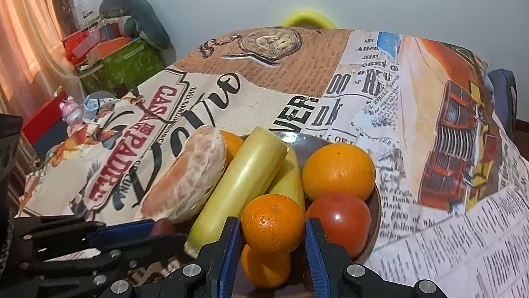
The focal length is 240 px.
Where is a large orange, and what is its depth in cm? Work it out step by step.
Pixel: (339, 167)
Opposite edges: (302, 172), (375, 171)
Size in pixels = sqrt((375 - 302)^2 + (172 - 171)^2) = 73 px
Real size ≈ 6.1 cm
Distance = focal length * real size / size in pixels = 240 * 6.1 / 73 = 20.1 cm
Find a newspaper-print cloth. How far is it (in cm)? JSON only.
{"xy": [467, 220], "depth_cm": 16.4}
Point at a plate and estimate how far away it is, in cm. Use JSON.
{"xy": [298, 287], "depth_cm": 14.8}
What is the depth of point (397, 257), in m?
0.16
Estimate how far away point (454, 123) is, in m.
0.24
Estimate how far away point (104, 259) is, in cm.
10.2
